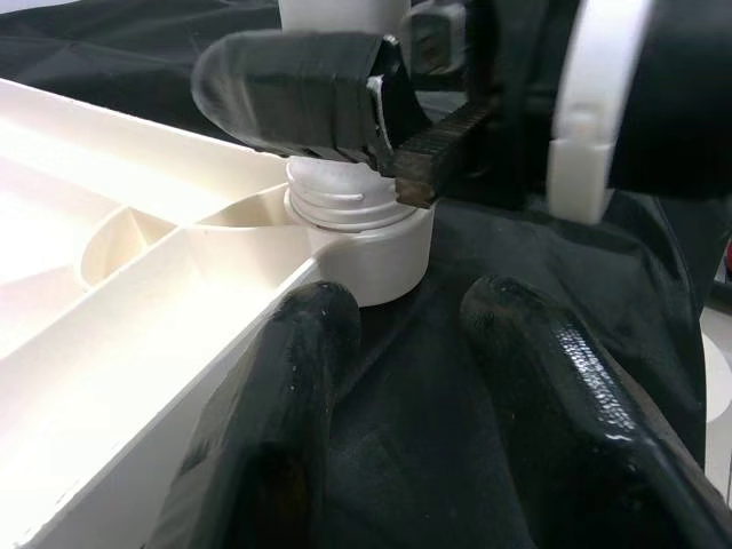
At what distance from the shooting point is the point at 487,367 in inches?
3.60

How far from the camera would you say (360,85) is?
0.089m

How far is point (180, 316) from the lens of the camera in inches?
5.92

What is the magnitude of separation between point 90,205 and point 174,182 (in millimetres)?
37

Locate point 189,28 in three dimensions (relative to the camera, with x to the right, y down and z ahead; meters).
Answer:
(-0.149, -0.208, 0.378)

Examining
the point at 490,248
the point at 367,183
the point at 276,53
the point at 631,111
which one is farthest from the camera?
the point at 490,248

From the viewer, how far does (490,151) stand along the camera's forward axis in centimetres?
9.1

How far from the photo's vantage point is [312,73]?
3.61 inches

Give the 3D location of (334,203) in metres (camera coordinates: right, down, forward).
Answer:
(-0.010, -0.022, 0.137)

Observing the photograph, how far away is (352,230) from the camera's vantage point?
0.141 m

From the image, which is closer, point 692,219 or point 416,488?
point 416,488

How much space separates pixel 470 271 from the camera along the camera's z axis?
0.567 feet

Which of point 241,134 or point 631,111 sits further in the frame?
point 241,134

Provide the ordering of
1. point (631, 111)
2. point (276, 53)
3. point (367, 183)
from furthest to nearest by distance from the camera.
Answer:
point (367, 183) > point (276, 53) > point (631, 111)

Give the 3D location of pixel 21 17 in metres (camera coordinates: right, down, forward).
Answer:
(-0.299, -0.224, 0.390)

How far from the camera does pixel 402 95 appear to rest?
93 millimetres

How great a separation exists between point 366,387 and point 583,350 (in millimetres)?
79

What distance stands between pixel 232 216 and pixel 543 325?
12.0 cm

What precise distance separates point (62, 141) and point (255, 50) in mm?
183

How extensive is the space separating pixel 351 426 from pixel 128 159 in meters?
0.169

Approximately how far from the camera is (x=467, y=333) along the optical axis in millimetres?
108

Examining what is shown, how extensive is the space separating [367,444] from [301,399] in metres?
0.067

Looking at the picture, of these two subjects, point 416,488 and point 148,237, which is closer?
point 416,488
